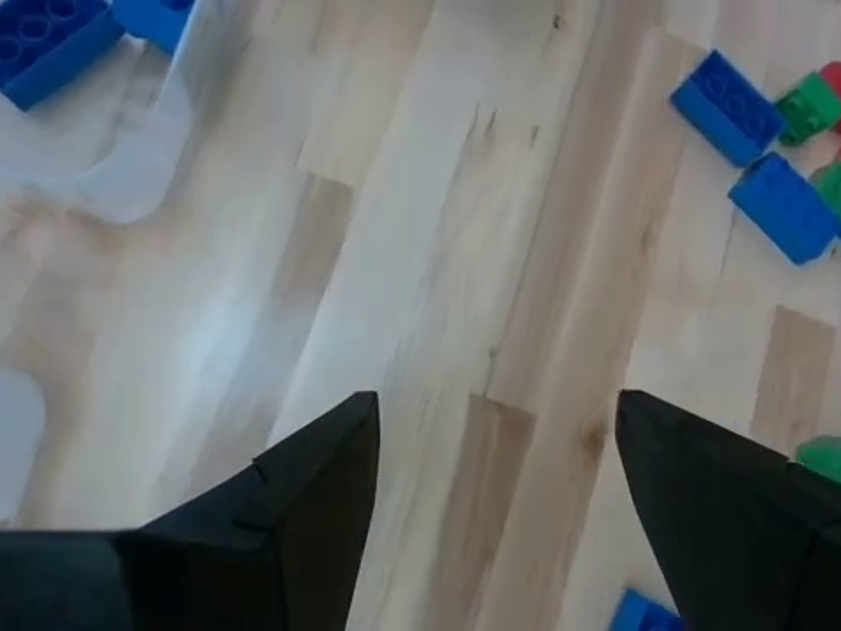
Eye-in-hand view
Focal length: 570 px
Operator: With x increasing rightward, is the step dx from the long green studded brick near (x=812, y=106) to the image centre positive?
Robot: no
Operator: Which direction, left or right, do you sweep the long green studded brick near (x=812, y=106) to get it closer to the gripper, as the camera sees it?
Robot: left
